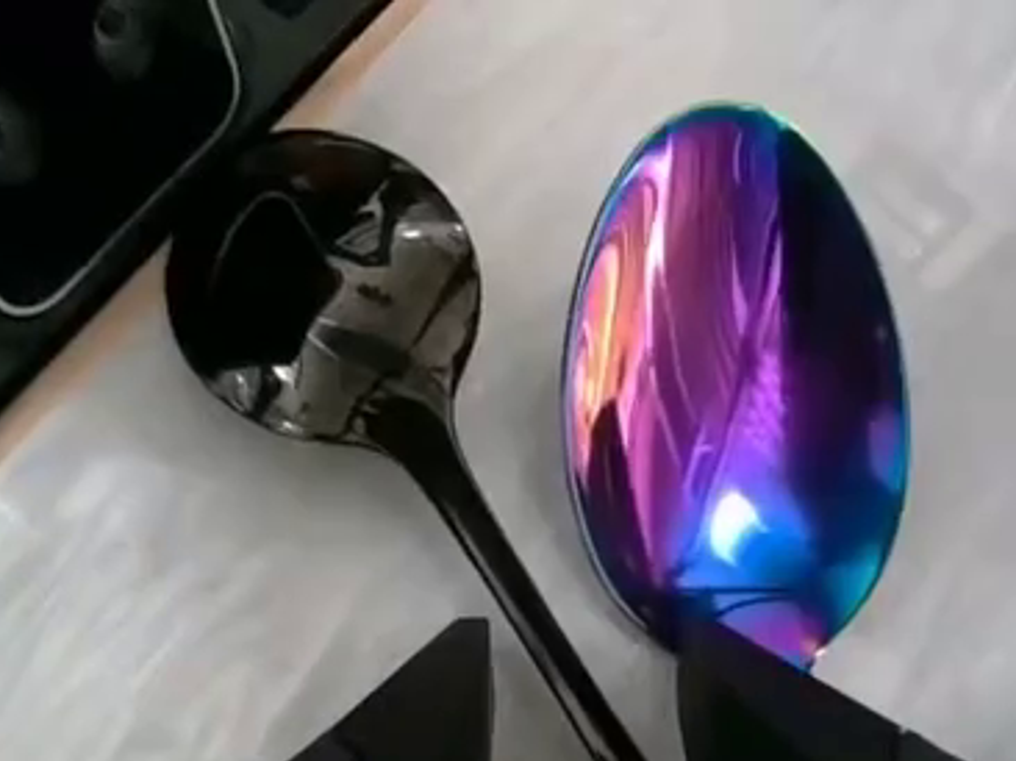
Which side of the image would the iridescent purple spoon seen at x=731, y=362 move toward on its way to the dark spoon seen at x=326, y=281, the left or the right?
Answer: left
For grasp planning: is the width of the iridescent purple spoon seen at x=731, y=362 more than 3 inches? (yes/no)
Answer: No
